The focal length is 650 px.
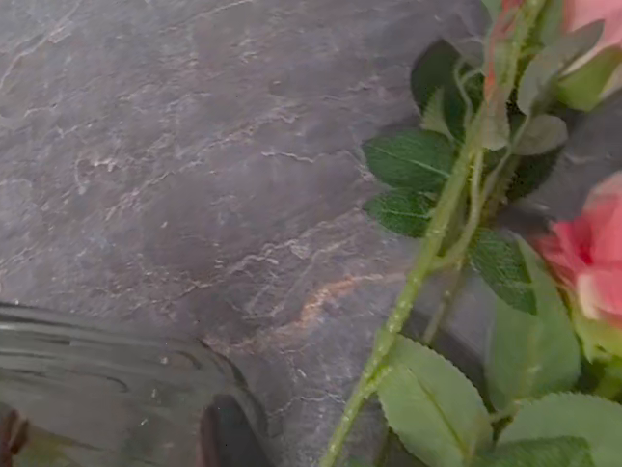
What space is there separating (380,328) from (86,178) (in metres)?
0.21

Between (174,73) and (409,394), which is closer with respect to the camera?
(409,394)

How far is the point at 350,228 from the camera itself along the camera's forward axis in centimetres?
34.5

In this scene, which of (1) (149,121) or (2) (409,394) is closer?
(2) (409,394)

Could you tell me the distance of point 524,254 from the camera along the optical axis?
0.30 metres

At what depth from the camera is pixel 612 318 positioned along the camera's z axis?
0.26 m

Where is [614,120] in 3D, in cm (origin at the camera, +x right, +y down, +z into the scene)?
(11.8, -4.8, 31.9)

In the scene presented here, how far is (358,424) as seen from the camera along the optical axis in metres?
0.32

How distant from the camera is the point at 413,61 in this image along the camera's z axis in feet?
1.18

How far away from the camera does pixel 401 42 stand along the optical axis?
366mm

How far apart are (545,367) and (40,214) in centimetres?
30.4

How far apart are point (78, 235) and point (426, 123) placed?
22.2 centimetres

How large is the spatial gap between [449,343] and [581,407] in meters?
0.07

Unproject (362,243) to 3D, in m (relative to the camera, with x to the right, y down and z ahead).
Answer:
(0.020, 0.003, 0.341)

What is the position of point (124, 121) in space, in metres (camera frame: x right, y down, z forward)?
(-0.124, -0.069, 0.426)

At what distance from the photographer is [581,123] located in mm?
322

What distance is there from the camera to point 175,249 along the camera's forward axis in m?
0.38

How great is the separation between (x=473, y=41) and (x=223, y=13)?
6.14 inches

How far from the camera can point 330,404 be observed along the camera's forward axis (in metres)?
0.32

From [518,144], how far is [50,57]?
1.139 feet
